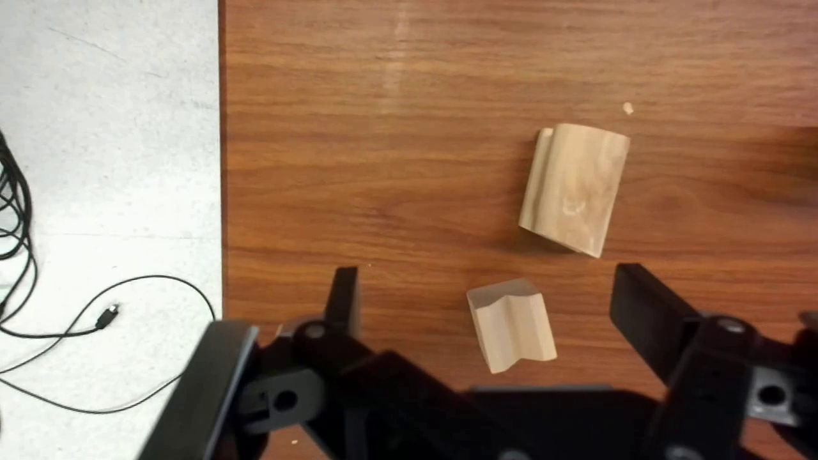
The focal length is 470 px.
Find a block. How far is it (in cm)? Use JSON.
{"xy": [580, 152], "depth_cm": 18.7}
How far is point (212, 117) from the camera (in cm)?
92.5
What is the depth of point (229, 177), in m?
0.217
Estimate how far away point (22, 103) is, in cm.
90.9
